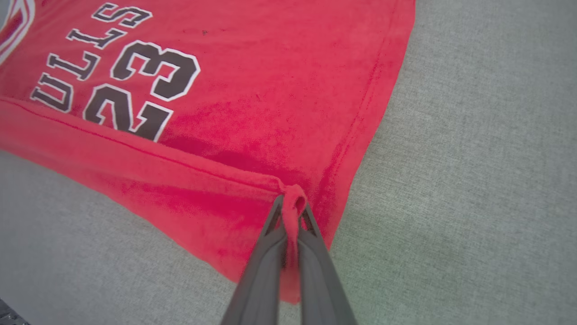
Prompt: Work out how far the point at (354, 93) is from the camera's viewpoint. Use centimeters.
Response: 15.3 centimeters

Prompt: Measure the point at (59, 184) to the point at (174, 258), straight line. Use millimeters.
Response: 120 millimeters

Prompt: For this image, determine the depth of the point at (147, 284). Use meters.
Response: 0.149 meters

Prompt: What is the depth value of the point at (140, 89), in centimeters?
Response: 16.9 centimeters

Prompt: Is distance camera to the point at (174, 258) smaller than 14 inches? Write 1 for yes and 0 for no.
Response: 1

